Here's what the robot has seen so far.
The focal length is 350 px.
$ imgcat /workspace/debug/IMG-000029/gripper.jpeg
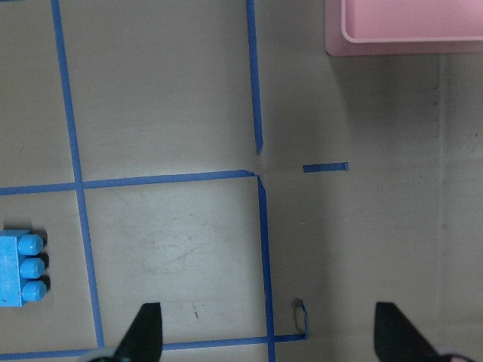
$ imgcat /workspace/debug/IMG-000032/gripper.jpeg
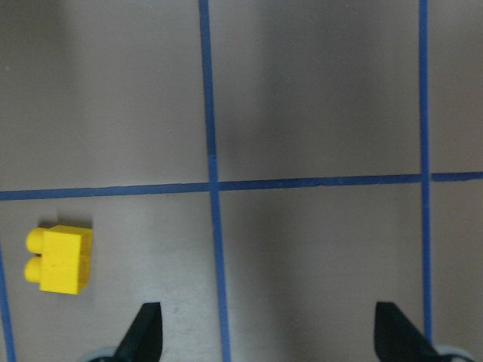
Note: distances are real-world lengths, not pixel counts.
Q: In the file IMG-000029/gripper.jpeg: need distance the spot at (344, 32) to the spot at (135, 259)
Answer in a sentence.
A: The distance from the spot at (344, 32) to the spot at (135, 259) is 38.3 cm.
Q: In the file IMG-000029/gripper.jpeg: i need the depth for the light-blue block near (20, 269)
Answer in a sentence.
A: The light-blue block near (20, 269) sits 44.9 cm from the camera.
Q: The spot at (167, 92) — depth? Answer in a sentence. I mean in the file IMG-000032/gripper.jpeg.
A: Relative to the camera, the spot at (167, 92) sits at a depth of 36.4 cm.
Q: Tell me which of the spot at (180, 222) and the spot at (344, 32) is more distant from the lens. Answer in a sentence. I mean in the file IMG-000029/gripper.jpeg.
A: Ranking the spot at (180, 222) and the spot at (344, 32) by depth, the farther comes out as the spot at (180, 222).
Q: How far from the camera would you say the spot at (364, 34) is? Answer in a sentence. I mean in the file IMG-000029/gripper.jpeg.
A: Relative to the camera, the spot at (364, 34) sits at a depth of 43.8 cm.
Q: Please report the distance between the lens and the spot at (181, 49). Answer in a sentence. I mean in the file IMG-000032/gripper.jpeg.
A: Looking through the camera, the spot at (181, 49) is about 36.1 cm away.
